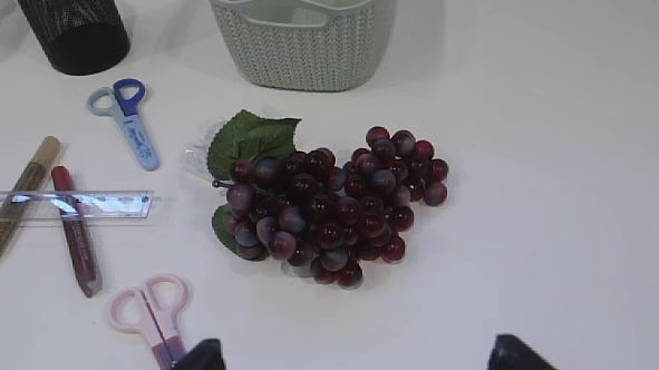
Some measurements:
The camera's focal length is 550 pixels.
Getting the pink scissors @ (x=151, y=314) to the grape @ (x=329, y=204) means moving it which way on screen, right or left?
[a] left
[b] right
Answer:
b
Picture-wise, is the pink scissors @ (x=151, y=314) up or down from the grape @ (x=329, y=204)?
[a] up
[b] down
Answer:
b
